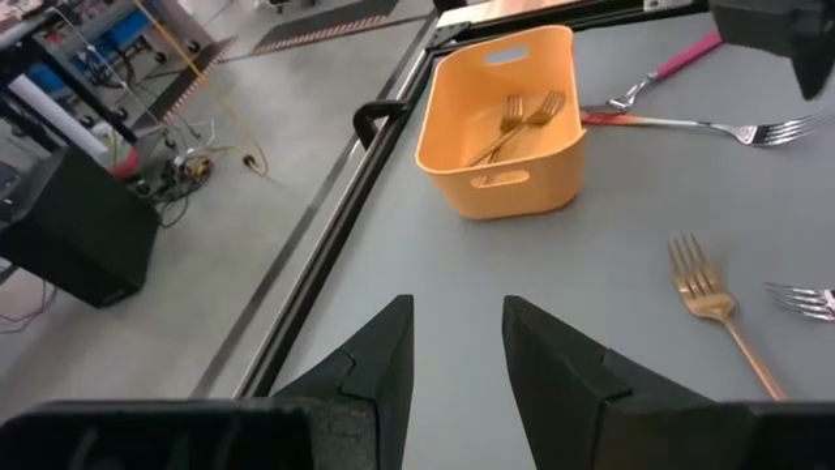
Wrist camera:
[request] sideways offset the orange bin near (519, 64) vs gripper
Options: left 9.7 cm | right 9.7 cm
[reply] right 9.7 cm
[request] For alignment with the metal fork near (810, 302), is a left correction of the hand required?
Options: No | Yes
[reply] No
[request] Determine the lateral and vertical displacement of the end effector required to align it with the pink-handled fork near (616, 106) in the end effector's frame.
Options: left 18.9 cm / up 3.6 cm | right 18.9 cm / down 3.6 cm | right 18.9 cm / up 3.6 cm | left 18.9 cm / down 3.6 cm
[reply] right 18.9 cm / up 3.6 cm
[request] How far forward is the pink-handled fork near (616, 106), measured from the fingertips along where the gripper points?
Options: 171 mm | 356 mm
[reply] 356 mm
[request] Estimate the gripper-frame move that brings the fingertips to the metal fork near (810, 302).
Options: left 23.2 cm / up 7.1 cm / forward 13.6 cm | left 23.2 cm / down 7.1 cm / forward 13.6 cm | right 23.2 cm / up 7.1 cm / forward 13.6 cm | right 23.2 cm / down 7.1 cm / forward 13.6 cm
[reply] right 23.2 cm / down 7.1 cm / forward 13.6 cm
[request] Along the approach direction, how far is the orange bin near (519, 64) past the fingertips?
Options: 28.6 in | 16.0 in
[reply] 16.0 in
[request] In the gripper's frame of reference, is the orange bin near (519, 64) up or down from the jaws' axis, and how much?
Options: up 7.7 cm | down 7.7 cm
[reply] up 7.7 cm
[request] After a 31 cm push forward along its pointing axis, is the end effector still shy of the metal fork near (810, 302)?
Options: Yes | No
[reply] No
